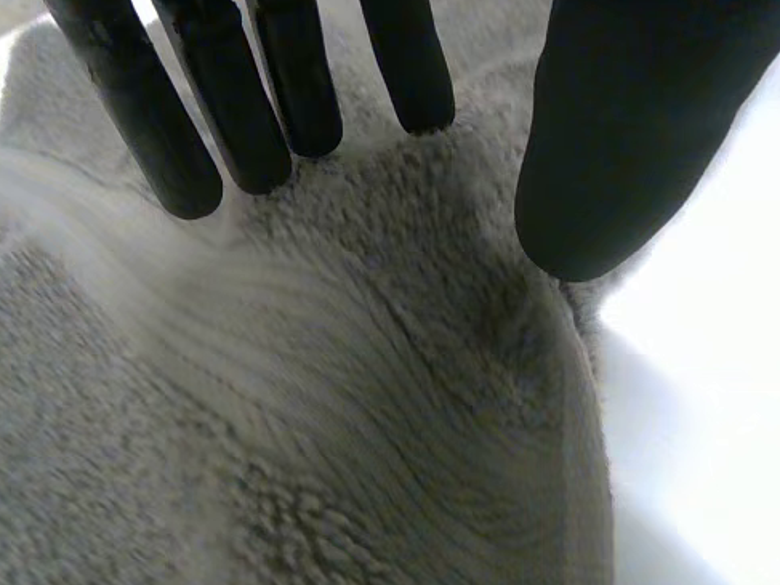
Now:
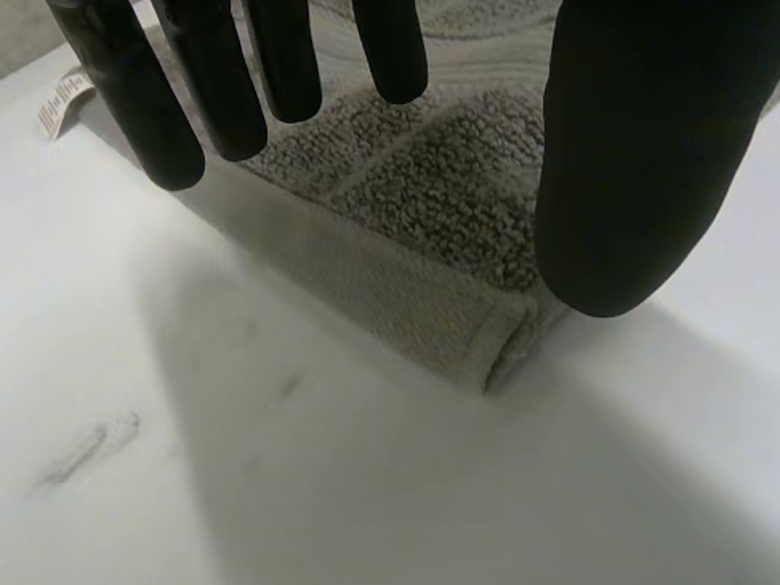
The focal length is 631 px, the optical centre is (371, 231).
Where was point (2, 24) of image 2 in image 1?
out of view
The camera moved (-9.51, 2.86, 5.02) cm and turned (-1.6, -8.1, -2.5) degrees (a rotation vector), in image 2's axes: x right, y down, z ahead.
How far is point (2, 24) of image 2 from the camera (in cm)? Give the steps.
In image 1: out of view, so can't triangulate
Depth ≈ 58.3 cm
